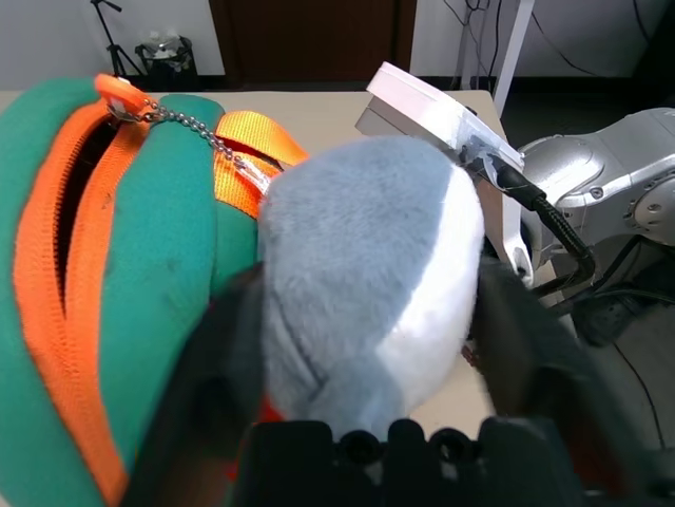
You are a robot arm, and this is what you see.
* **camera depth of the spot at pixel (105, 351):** 98 millimetres
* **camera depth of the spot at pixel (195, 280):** 108 millimetres
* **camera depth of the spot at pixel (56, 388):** 97 millimetres
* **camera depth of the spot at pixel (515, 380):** 82 millimetres
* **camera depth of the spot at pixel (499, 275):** 103 millimetres
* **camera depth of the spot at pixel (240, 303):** 95 millimetres
